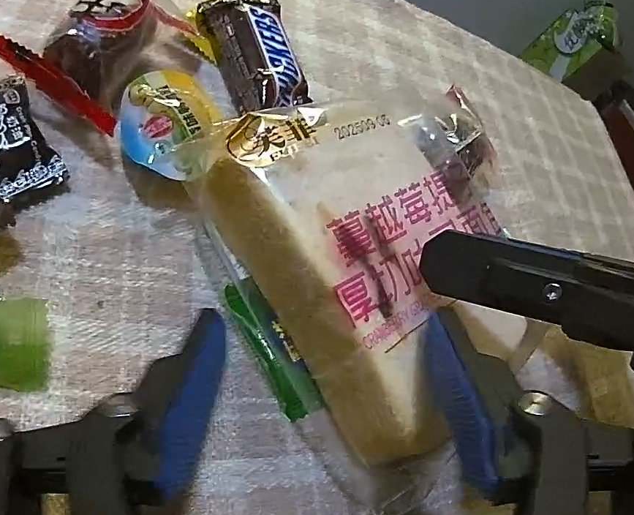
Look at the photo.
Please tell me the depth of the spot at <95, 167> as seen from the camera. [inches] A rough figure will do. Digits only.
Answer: 5
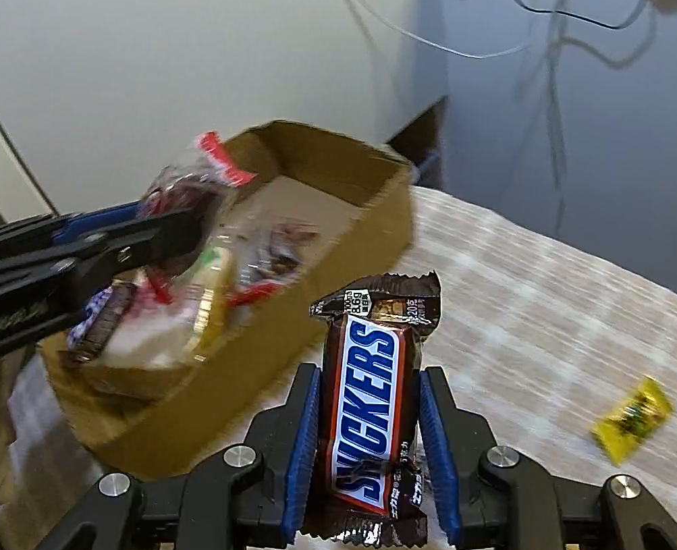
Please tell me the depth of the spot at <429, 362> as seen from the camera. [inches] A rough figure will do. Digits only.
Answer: 9
